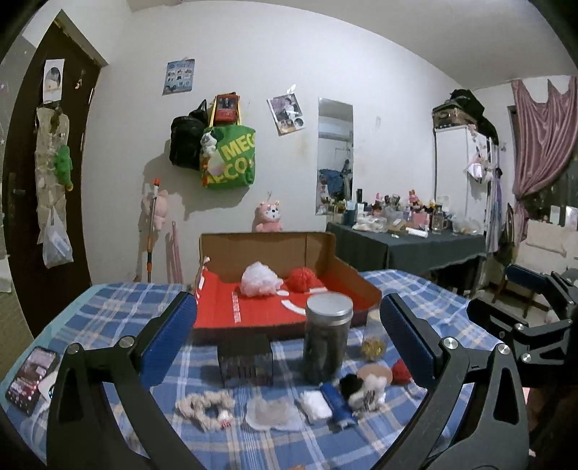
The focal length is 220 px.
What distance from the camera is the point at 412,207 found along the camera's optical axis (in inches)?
64.50

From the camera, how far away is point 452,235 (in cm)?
127.4

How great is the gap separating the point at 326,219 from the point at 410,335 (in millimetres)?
1549

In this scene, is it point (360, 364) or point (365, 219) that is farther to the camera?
point (365, 219)

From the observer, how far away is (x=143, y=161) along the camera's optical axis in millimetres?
1183

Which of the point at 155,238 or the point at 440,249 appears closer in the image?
the point at 440,249

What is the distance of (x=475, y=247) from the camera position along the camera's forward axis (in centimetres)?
123.6

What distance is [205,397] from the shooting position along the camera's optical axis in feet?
0.607

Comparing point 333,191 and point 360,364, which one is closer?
point 360,364

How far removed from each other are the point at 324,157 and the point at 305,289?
1198 millimetres

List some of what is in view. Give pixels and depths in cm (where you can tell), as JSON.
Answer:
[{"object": "metal lid", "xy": [328, 304], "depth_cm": 25.3}, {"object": "black mesh box", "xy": [245, 362]}, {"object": "phone", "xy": [31, 378]}, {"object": "white fluffy ball", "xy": [260, 280], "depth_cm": 49.1}, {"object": "black-and-white plush", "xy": [361, 392], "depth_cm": 19.2}, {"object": "white cloth", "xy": [314, 405], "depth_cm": 20.4}]

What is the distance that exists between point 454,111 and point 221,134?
2.057 metres

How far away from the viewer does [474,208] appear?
1.494 meters

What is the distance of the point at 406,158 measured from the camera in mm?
1722

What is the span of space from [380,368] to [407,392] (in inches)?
2.34

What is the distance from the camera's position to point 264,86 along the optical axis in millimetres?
1307

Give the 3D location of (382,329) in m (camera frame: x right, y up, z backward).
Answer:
(0.143, -0.149, -0.291)

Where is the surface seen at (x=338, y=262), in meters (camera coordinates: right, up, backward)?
(0.134, -0.083, -0.573)
